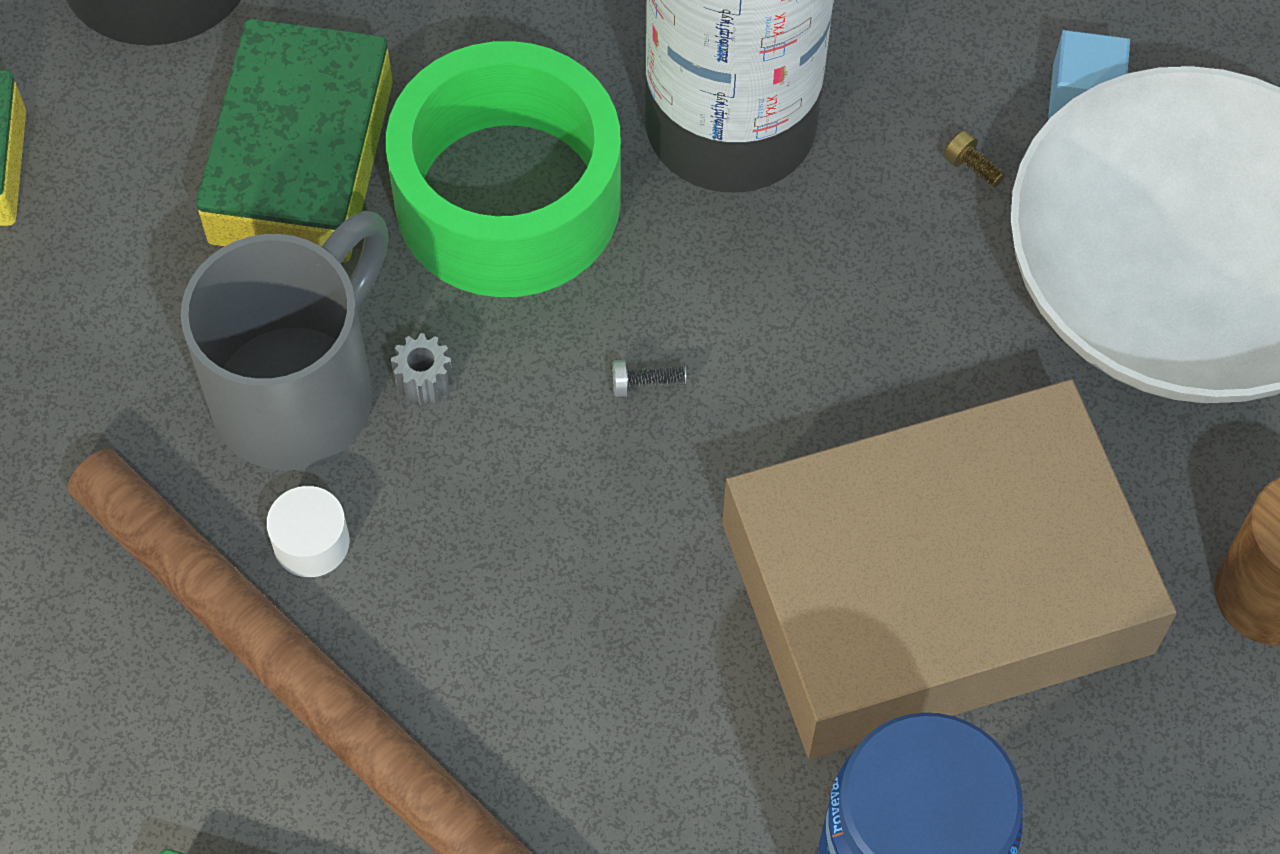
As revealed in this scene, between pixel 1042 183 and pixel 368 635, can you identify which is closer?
pixel 368 635

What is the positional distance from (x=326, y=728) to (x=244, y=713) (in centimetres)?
4.3

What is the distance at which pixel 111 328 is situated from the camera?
1040 millimetres

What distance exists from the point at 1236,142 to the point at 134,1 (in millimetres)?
481

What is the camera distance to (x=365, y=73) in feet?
3.470

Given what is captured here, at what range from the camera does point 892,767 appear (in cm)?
80.2

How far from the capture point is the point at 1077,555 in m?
0.948

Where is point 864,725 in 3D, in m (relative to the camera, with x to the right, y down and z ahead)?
(0.085, 0.114, 0.940)

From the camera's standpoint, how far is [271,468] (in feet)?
3.315

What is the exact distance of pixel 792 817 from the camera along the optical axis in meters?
0.947

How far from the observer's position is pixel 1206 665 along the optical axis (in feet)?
3.200

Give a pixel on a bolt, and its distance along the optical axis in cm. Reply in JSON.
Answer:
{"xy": [644, 376], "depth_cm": 102.0}

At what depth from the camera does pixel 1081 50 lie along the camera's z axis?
107.0cm

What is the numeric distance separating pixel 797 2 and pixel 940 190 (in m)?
0.148

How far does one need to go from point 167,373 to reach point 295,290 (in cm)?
7.0

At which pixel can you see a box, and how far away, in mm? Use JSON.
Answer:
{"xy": [944, 566], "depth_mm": 945}

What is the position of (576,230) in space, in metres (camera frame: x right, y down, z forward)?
(-0.026, -0.081, 1.020)

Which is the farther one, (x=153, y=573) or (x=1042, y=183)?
(x=1042, y=183)

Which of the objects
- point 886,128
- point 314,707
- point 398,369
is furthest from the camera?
point 886,128
